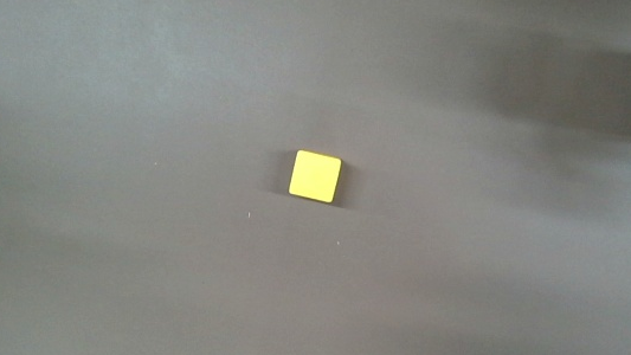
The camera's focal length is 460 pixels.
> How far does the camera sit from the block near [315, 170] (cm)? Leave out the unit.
50.9
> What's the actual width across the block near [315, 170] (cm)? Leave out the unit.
5.0
